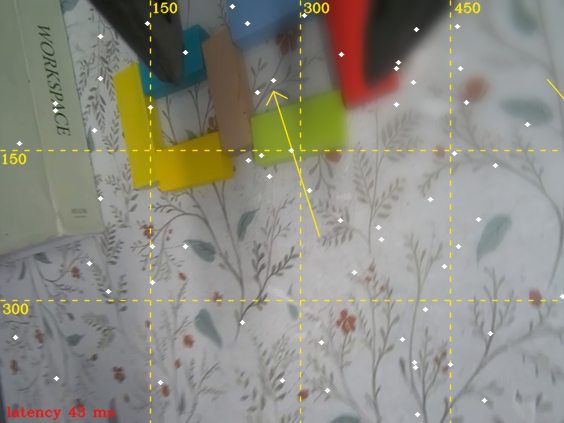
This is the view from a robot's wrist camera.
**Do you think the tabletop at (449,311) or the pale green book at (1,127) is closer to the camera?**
Pretty sure it's the tabletop.

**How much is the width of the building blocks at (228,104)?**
It measures about 2.8 centimeters.

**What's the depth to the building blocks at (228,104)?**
About 20.5 centimeters.

